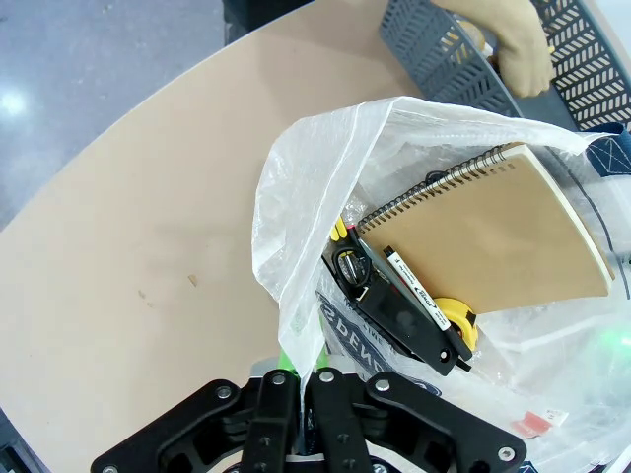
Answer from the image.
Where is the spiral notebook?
In the open white bag
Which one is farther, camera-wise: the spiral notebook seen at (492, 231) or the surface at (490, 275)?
the surface at (490, 275)
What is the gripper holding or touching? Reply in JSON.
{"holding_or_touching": "edge of a translucent white bag"}
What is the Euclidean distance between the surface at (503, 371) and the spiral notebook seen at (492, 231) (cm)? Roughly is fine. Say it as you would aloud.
eighteen centimetres
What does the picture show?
A black gripper is at the edge of an open, translucent white bag on a table, with a spiral notebook, a marker and other supplies inside, and a gloved hand at a grey basket nearby.
